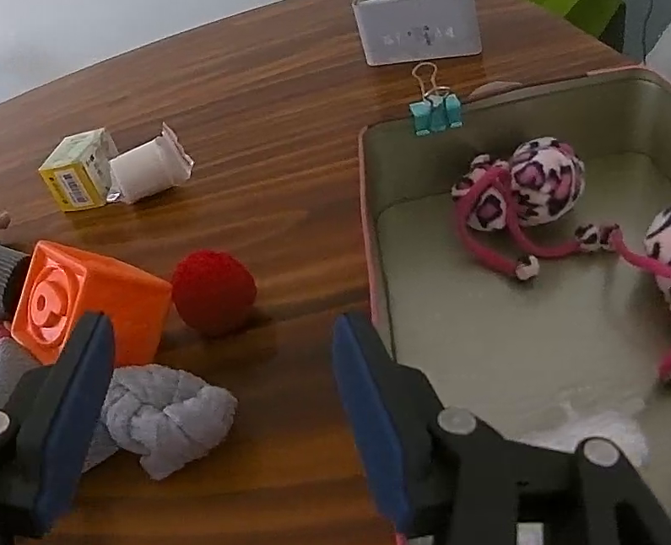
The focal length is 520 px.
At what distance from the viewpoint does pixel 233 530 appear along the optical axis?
18.0 cm

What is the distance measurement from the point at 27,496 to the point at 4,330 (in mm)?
225

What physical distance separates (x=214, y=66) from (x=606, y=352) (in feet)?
1.622

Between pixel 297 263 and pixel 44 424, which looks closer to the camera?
pixel 44 424

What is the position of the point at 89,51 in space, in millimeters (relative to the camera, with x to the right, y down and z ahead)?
(-965, -876, 1755)

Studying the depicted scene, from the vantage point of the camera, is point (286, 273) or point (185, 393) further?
point (286, 273)

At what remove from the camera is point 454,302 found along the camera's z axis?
0.235m

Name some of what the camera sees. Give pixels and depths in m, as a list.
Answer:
- pink tin box (372, 256): 0.191 m
- binder clip (435, 112): 0.248 m
- red ball (213, 289): 0.236 m

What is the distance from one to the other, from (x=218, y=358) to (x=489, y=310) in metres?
0.129

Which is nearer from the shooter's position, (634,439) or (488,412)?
(634,439)

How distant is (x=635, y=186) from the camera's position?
25.7cm

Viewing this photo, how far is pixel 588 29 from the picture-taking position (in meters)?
0.966

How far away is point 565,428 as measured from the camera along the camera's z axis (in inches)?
6.09

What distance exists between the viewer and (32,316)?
0.208 meters

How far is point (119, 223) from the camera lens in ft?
1.139

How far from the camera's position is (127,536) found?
0.181 meters

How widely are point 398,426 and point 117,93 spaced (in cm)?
58.8

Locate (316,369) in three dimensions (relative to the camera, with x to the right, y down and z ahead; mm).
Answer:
(-7, 43, 229)
